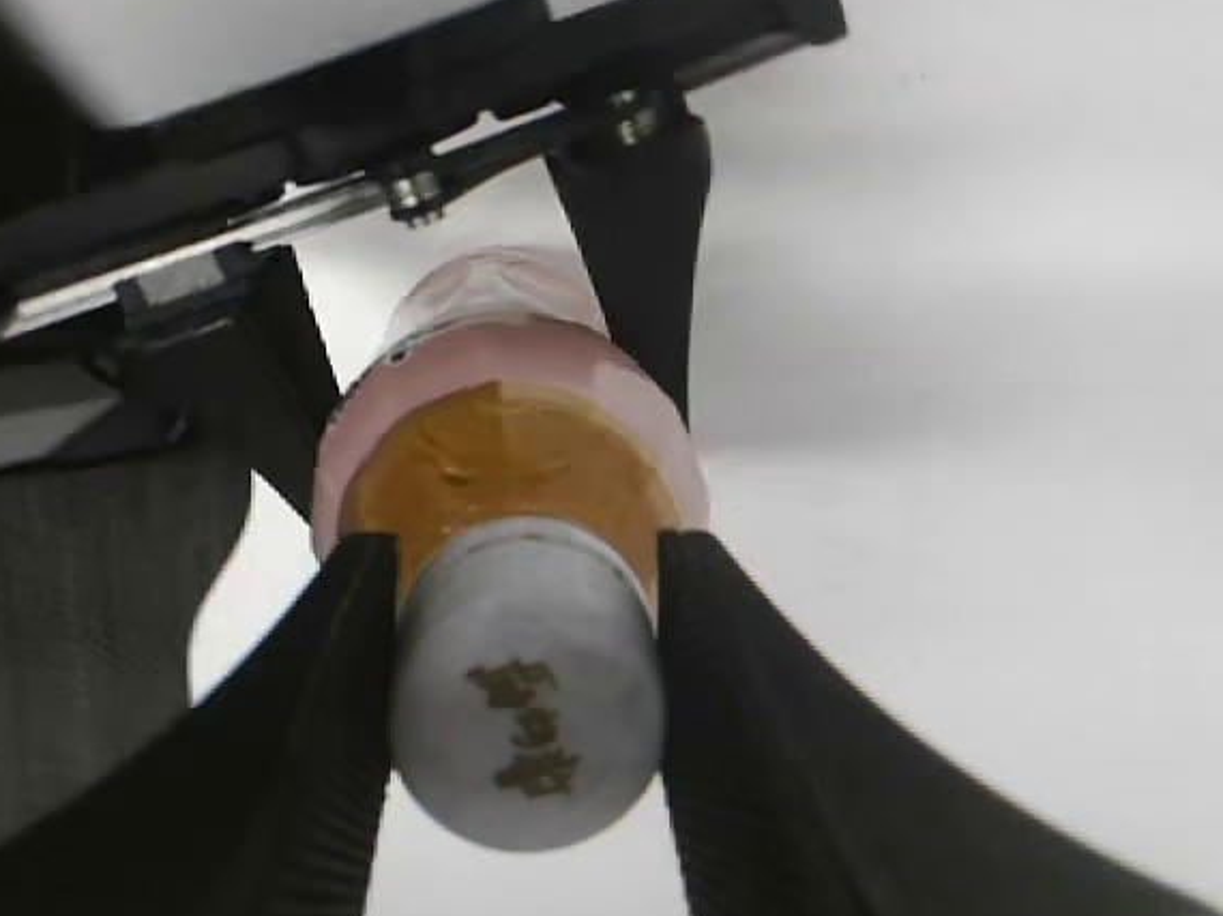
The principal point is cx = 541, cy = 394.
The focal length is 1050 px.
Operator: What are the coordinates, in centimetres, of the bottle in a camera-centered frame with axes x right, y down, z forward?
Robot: (-0.2, 1.0, 14.3)
